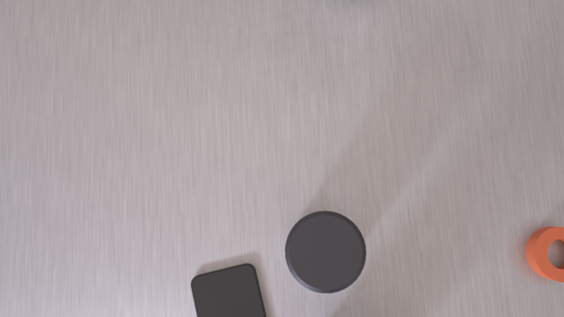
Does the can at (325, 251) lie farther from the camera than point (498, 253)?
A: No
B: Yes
A
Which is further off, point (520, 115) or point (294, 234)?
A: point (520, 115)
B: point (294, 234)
A
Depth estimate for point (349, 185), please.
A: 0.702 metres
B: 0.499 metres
B
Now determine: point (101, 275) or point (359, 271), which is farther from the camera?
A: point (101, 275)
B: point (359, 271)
A
